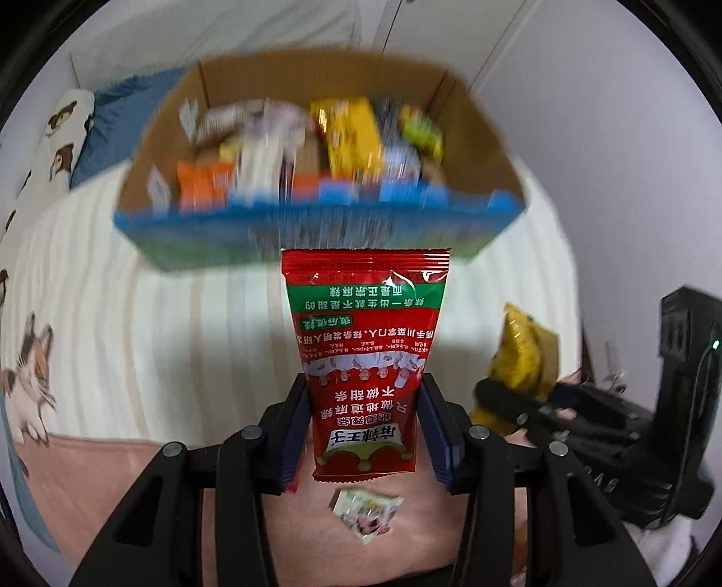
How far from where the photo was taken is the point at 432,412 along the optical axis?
0.090 meters

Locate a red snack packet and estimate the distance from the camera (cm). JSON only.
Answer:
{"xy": [366, 356], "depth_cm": 9.6}

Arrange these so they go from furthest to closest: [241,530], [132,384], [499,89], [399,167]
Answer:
[499,89] > [399,167] > [132,384] > [241,530]

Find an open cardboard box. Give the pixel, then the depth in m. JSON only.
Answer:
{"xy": [474, 130], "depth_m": 0.278}

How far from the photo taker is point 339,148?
29.1 cm

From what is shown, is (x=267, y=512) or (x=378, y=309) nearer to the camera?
(x=378, y=309)

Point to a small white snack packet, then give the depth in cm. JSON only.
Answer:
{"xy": [367, 515], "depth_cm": 25.4}

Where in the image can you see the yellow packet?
(525, 353)

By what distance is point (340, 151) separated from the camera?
29.0 cm

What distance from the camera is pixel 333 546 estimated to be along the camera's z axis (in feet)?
0.800

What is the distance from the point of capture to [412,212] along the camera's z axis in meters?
0.212

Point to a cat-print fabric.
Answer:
[30,375]

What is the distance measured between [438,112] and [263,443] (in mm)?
451

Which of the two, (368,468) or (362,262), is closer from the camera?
(362,262)

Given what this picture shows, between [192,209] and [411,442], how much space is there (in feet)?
0.669

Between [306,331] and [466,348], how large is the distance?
0.799ft

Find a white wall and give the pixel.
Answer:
[609, 136]

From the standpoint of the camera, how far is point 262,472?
0.204ft

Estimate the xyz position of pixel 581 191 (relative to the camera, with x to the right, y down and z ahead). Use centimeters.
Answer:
(123.4, -65.0, 109.5)

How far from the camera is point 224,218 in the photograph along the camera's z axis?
0.610ft

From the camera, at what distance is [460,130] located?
301mm

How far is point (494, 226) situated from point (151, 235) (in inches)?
12.43

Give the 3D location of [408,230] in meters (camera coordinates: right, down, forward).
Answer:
(0.043, -0.071, 0.246)
